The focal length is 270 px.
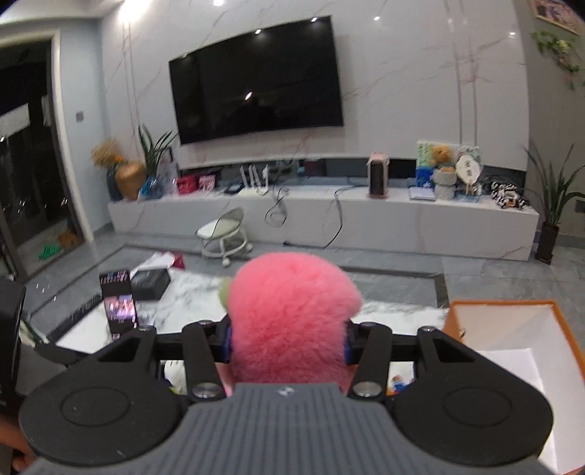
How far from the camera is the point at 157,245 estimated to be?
2.001 m

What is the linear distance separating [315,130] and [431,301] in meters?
1.193

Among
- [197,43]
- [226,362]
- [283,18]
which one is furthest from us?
[197,43]

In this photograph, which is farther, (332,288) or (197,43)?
(197,43)

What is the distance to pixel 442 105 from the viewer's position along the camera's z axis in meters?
1.242

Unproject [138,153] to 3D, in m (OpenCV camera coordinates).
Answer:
(-1.386, -0.859, 2.165)

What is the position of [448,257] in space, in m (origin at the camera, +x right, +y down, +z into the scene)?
(0.909, 0.066, 1.366)

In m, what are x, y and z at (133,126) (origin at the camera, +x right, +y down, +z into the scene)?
(-1.422, -1.096, 2.061)

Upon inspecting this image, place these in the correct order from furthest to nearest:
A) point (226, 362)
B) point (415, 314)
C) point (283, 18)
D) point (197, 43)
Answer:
point (197, 43) → point (283, 18) → point (415, 314) → point (226, 362)

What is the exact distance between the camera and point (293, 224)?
1.660 m

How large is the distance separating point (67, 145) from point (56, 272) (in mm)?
1220

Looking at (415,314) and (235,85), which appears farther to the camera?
(235,85)

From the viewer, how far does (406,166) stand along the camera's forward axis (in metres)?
1.536

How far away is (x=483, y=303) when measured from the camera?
33.2 centimetres

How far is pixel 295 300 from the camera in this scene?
10.3cm

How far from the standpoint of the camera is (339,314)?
0.338 ft

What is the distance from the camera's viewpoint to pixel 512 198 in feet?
3.773

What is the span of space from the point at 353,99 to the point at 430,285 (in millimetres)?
1126

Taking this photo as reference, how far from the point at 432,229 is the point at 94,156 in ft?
9.140

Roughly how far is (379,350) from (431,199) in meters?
1.503

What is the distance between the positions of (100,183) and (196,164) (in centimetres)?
127.3

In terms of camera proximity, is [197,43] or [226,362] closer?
[226,362]

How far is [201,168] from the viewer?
2090mm
